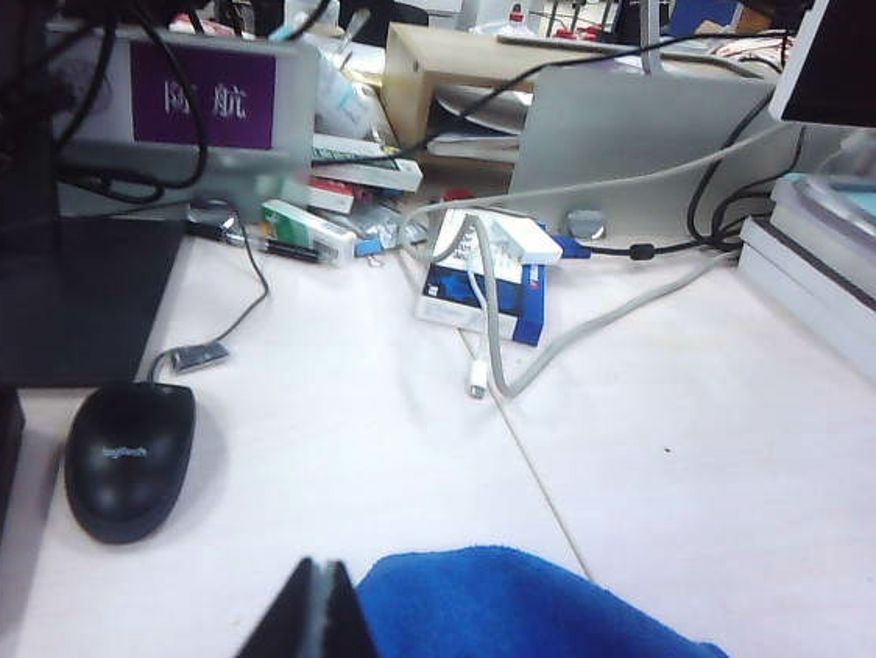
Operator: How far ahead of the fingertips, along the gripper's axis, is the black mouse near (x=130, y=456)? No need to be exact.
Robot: Close to 8 in.
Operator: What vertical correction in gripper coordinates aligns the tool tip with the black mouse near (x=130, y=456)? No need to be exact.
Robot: Move the gripper 6 in down.
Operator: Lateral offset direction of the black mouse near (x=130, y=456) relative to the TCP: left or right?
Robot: Should be left.
